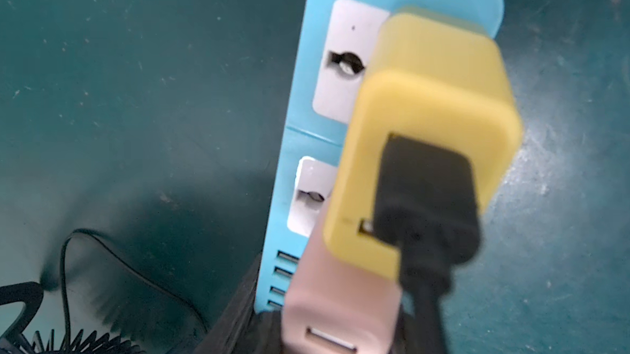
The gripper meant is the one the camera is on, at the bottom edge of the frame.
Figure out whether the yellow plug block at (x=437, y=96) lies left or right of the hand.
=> right
